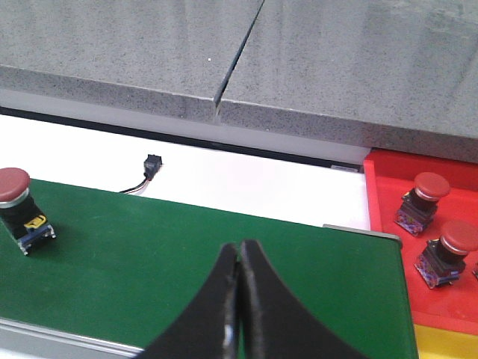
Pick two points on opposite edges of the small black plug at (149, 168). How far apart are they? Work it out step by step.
Physical size ≈ 3.5 cm
Opposite edges: (145, 176), (157, 155)
Size in pixels = √((157 - 145)² + (176 - 155)²) = 24 px
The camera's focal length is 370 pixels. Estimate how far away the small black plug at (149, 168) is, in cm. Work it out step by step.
Depth = focal length × physical size / size in pixels = 370 × 3.5 / 24 = 54.0 cm
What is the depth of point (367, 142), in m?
0.491
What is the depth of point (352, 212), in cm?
48.3
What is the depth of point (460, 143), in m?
0.463
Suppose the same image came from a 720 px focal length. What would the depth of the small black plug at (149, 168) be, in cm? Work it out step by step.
Depth = focal length × physical size / size in pixels = 720 × 3.5 / 24 = 105.0 cm
